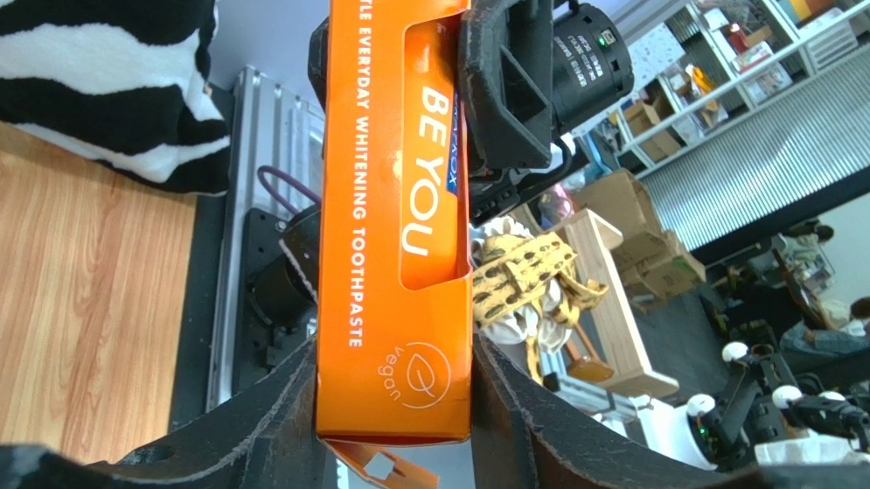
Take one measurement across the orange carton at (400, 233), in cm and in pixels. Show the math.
Real size ≈ 3.3 cm
Opposite edges: (321, 232), (467, 235)
Size in the image = √((467 − 321)² + (235 − 232)²) = 146 px
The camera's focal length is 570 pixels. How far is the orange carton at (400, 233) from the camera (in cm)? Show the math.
Distance from the camera = focal length × real size / size in the image = 570 × 3.3 / 146 = 12.9 cm
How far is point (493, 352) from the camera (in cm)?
12.8
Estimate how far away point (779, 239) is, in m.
4.089
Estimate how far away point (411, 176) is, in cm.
12.8
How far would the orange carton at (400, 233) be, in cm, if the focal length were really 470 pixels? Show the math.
Distance from the camera = focal length × real size / size in the image = 470 × 3.3 / 146 = 10.6 cm
